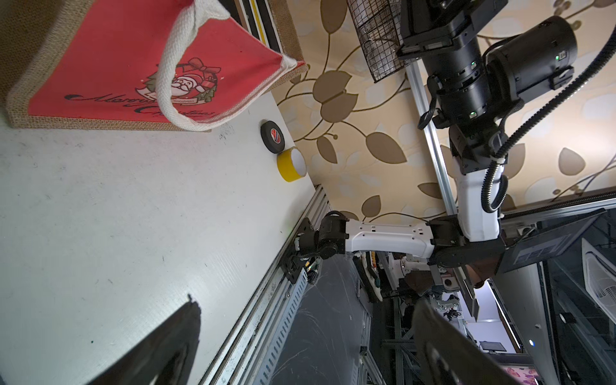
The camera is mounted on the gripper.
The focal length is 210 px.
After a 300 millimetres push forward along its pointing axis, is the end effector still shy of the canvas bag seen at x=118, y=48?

No.

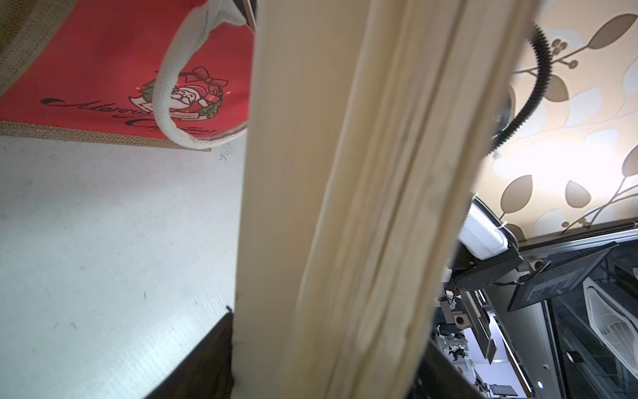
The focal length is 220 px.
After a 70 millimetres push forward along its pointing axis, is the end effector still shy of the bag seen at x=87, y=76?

Yes.

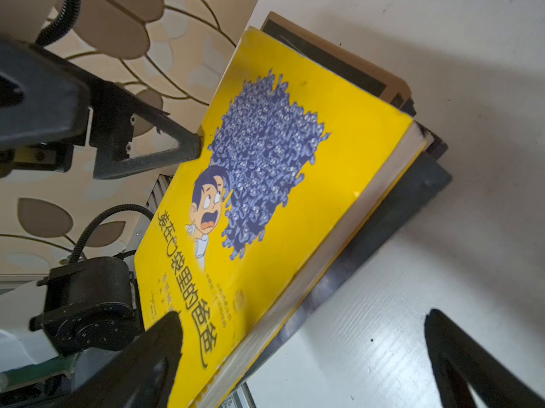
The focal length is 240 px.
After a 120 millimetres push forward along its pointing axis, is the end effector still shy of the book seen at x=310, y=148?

No.

